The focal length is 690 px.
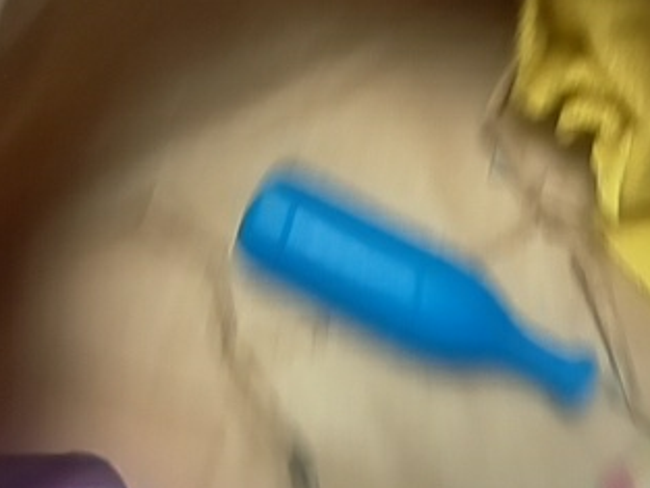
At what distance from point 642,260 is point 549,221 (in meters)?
0.031

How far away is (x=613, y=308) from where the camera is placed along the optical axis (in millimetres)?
205

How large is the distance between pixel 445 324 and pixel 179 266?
0.085 metres

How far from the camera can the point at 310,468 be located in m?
0.197

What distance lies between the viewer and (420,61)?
0.749ft

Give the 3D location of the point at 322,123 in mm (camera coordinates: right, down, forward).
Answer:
(-1, -40, 230)

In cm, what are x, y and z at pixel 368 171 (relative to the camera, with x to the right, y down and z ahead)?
(1.4, -2.4, 22.6)

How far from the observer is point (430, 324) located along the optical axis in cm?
18.8

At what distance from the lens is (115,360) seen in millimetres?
209

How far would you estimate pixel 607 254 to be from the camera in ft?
0.682

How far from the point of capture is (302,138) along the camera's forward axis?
23.0 cm

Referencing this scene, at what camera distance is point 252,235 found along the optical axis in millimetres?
196

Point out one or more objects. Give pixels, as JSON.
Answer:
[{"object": "yellow cloth", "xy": [648, 136]}]
